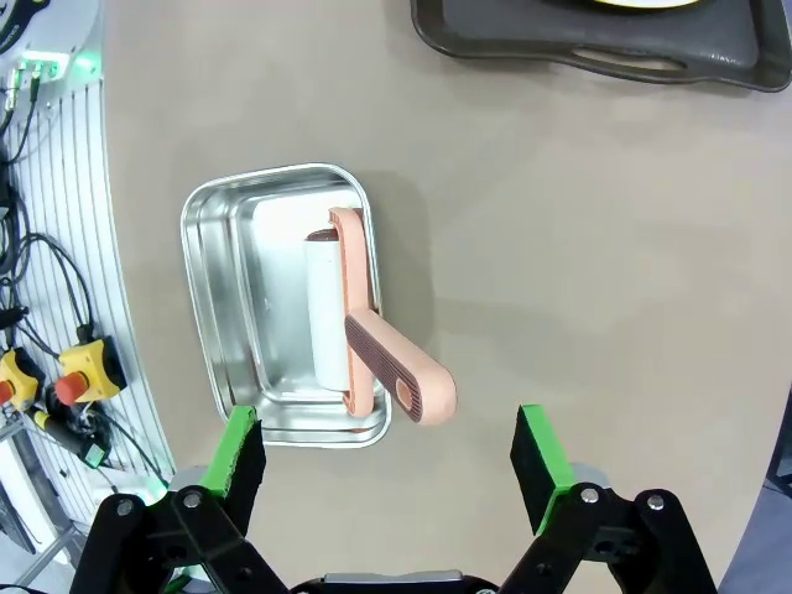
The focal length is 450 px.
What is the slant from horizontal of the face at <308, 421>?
Roughly 86°.
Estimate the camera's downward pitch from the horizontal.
Roughly 74°.
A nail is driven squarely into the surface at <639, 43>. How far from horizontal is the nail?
Roughly 89°.
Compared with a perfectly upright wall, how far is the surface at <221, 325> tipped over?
Roughly 2°.
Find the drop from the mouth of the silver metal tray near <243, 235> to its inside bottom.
Roughly 0.06 m.
